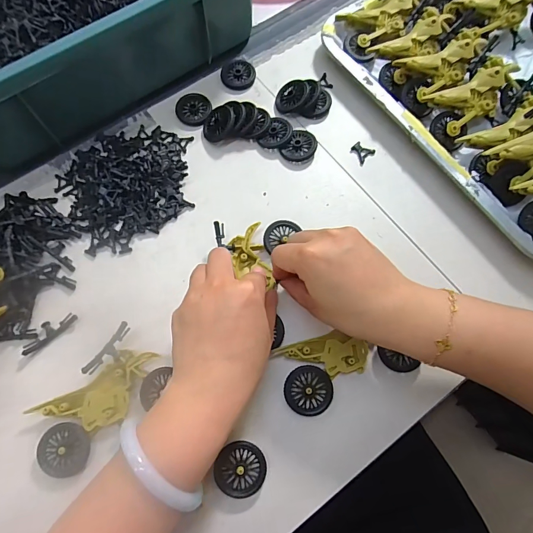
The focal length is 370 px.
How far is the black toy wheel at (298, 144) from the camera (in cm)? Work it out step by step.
Edges: (279, 148), (317, 148)
Physical span ~ 3.8 cm
Span in the image = 317 - 279 = 38 px
Depth = focal length * physical span / span in the image = 370 * 3.8 / 38 = 37.0 cm
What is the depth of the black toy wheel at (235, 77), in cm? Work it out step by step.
Edges: (220, 75), (256, 75)
Physical span ~ 3.9 cm
Span in the image = 256 - 220 = 36 px
Depth = focal length * physical span / span in the image = 370 * 3.9 / 36 = 40.1 cm
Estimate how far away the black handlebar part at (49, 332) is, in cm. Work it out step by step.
Edges: (21, 355), (75, 314)
Physical span ~ 5.7 cm
Span in the image = sqrt((75 - 21)**2 + (355 - 314)**2) = 68 px
Depth = focal length * physical span / span in the image = 370 * 5.7 / 68 = 31.0 cm
